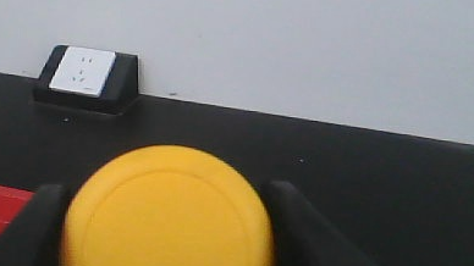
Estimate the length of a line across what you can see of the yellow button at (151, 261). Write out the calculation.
True size ≈ 3.4 cm
Endpoints: (61, 261), (271, 261)
Size in pixels = 271 - 61 = 210 px
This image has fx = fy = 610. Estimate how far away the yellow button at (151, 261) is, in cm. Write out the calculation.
Distance = focal length * true size / size in pixels = 610 * 3.4 / 210 = 9.9 cm
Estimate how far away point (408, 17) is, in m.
0.815
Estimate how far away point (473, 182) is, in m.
0.753
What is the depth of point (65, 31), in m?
1.008
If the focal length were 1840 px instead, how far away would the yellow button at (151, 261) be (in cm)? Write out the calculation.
Distance = focal length * true size / size in pixels = 1840 * 3.4 / 210 = 29.8 cm
